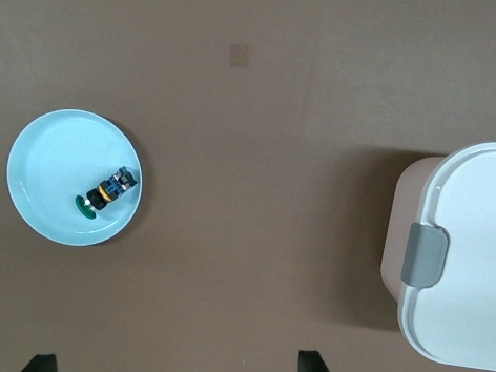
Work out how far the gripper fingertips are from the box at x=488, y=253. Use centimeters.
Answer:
37.4 cm
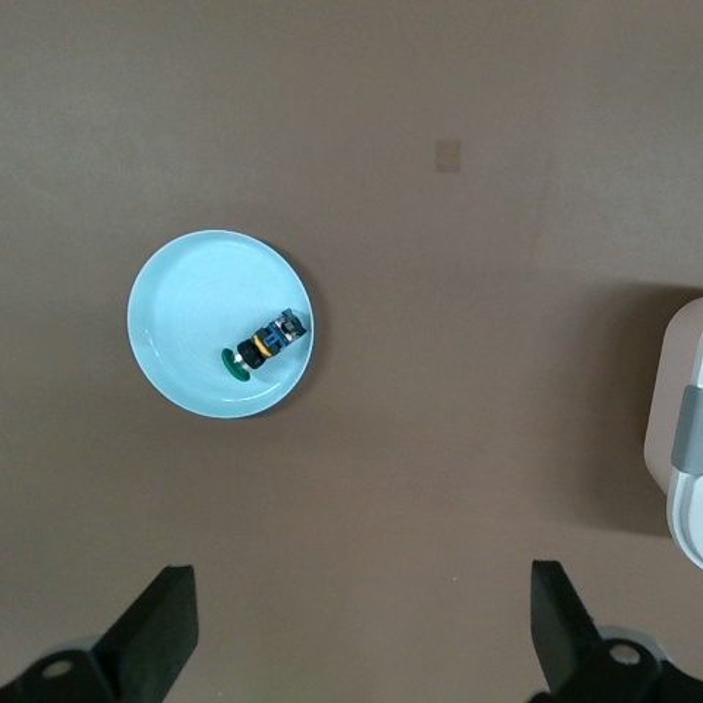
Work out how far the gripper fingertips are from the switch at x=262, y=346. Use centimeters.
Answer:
39.5 cm
